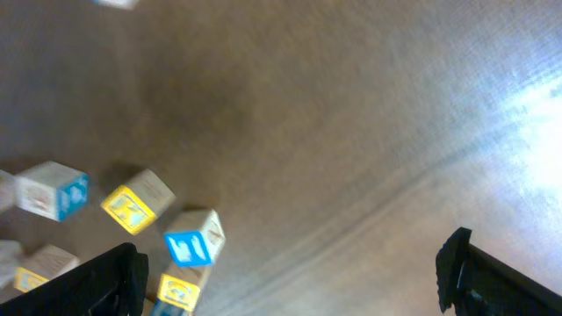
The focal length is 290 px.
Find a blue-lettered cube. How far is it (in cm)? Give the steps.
Location: (51, 185)
Edges: (42, 215), (60, 164)
Apparent size = sqrt((60 - 42)^2 + (215 - 164)^2) = 54 px
Real size ≈ 4.1 cm
Depth = focal length * real size / apparent size = 290 * 4.1 / 54 = 22.0 cm
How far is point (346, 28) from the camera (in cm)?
17.3
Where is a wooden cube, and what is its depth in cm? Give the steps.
Location: (141, 198)
Edges: (124, 185), (155, 219)
Apparent size = sqrt((155 - 124)^2 + (219 - 185)^2) = 46 px
Real size ≈ 3.2 cm
Depth = focal length * real size / apparent size = 290 * 3.2 / 46 = 20.2 cm
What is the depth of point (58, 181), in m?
0.21
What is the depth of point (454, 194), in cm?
20.1
